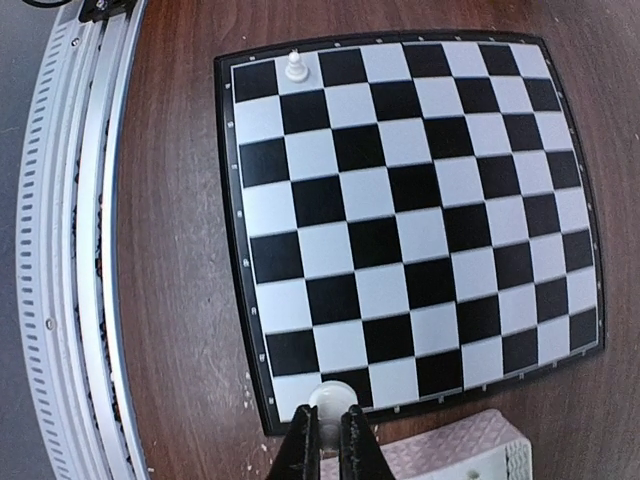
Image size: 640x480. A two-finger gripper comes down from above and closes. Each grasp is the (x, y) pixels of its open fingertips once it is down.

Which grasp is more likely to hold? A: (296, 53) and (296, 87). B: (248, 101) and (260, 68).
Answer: A

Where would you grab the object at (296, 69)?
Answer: [[293, 92], [298, 48]]

